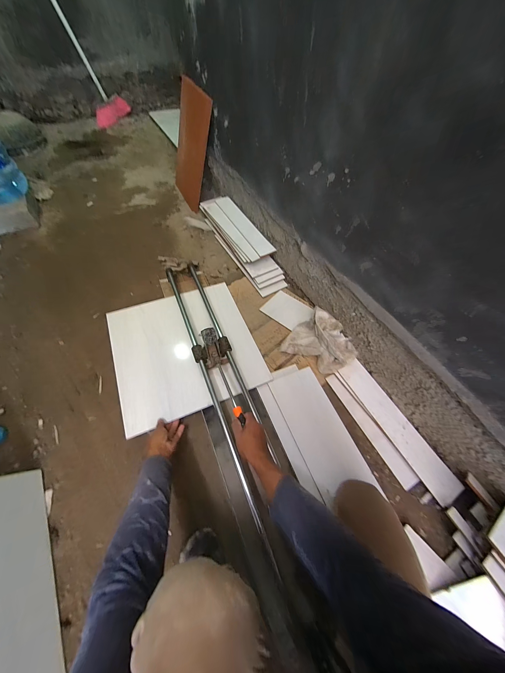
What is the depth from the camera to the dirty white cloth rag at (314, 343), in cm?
87.9
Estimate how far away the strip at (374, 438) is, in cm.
79.2
